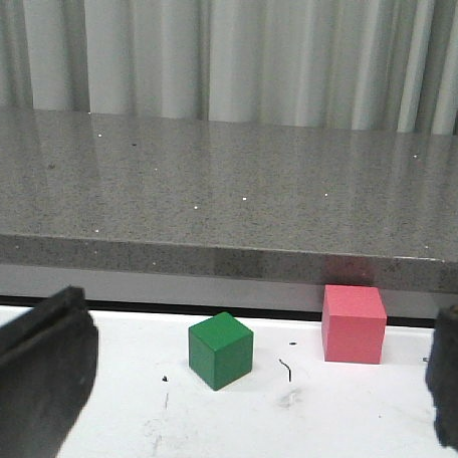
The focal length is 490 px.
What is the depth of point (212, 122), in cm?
114.3
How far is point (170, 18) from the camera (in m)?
1.053
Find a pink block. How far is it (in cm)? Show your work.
Location: (355, 316)
Edge pixels: (351, 362), (356, 286)
Span in the image = sqrt((356 - 351)^2 + (362 - 286)^2) = 76 px
Real span: about 8.3 cm
Distance = focal length * real span / span in the image = 490 * 8.3 / 76 = 53.5 cm
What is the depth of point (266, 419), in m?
0.456
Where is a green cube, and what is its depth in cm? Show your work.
Location: (220, 341)
Edge pixels: (189, 365), (252, 334)
Span in the image = sqrt((252 - 189)^2 + (365 - 334)^2) = 70 px
Real span: about 7.4 cm
Distance = focal length * real span / span in the image = 490 * 7.4 / 70 = 51.8 cm
